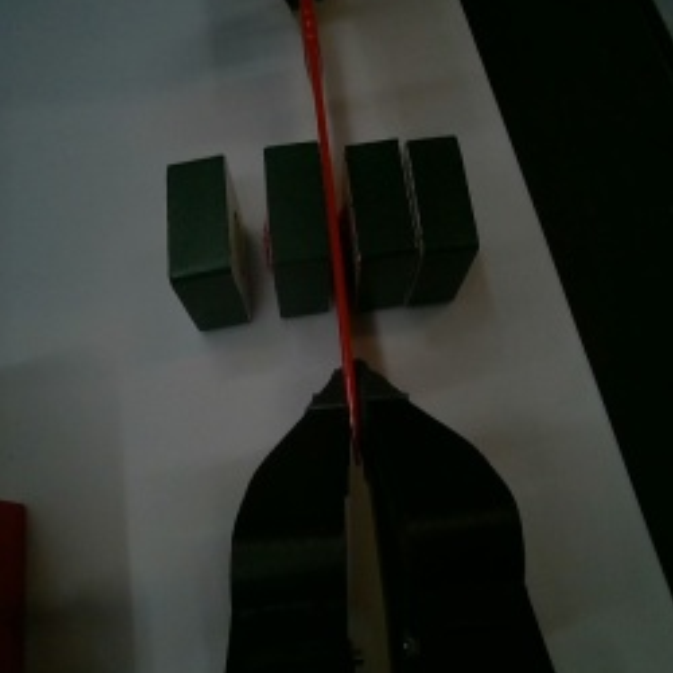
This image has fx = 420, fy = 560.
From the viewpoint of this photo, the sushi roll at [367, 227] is 12.7 centimeters away.
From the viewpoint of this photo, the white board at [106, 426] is 14.7 centimeters away.
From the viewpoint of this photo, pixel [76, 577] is 13.5 centimeters away.
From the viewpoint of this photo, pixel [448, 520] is 7.2 centimeters away.
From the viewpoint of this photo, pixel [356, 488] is 13.2 centimeters away.
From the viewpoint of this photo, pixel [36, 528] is 13.9 centimeters away.
